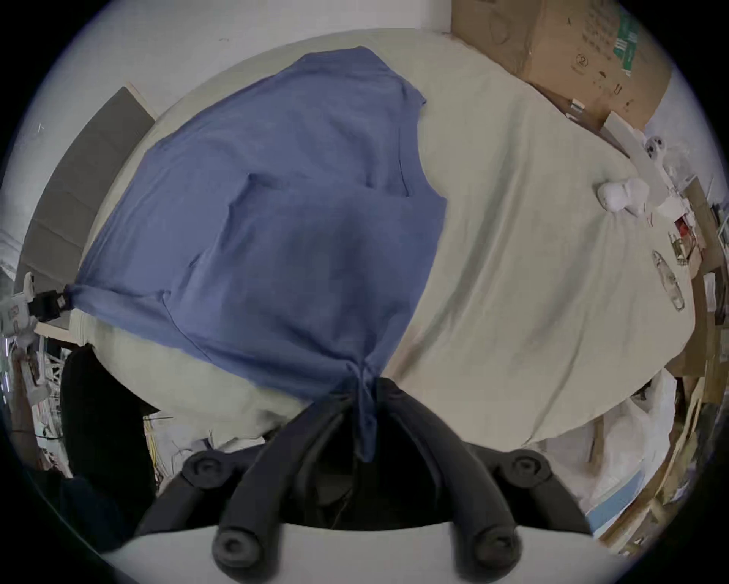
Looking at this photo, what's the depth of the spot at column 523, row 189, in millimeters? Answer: 145 mm
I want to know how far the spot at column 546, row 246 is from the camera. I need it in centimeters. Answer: 13.5 cm
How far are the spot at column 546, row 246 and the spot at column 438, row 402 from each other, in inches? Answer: 6.2 in
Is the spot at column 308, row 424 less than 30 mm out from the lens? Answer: no
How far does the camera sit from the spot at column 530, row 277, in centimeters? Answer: 13.9 cm
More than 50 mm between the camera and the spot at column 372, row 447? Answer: yes
